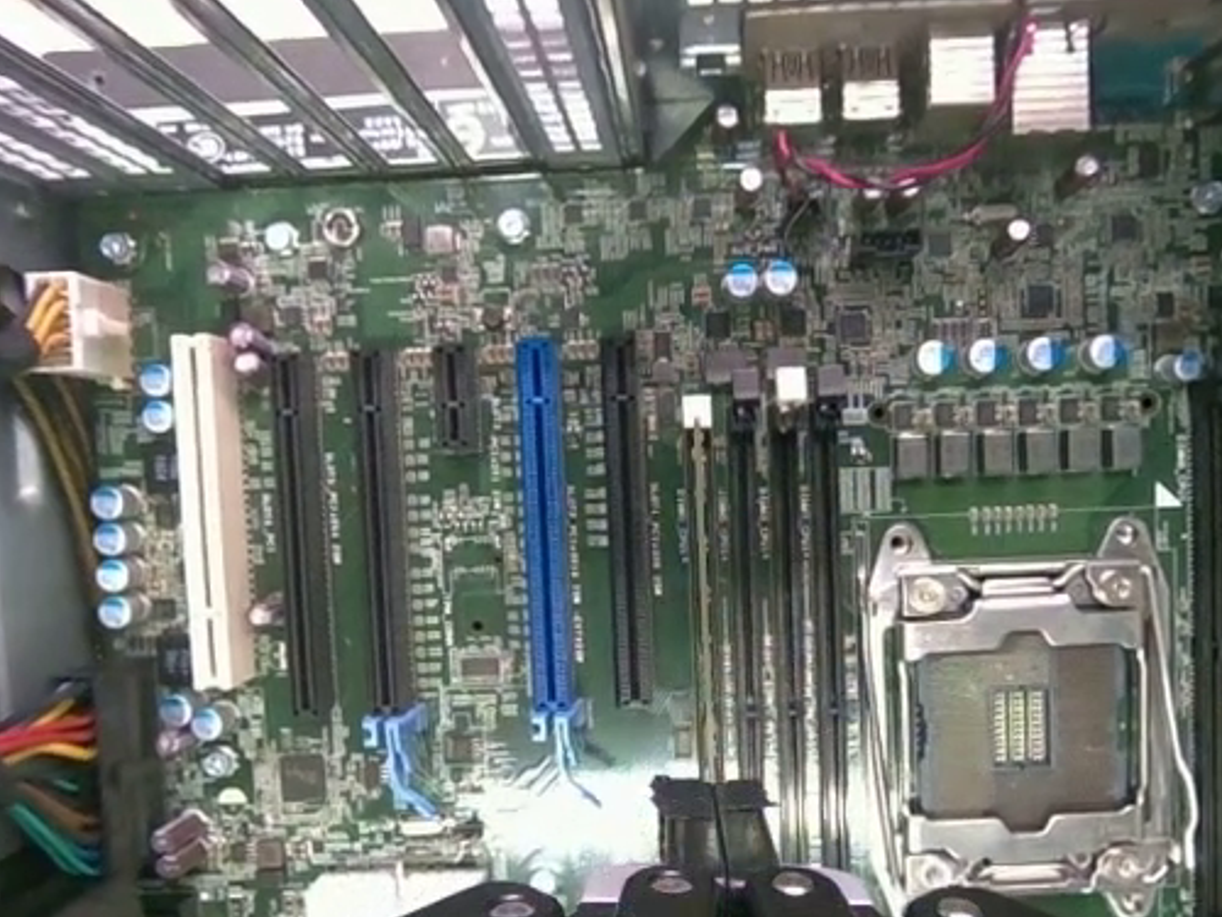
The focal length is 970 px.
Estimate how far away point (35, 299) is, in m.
0.215
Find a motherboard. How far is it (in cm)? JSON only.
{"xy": [932, 512], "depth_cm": 24.0}
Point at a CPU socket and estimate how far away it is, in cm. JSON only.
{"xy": [1030, 773], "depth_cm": 24.0}
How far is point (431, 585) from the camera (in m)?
0.244
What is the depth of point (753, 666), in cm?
24.2
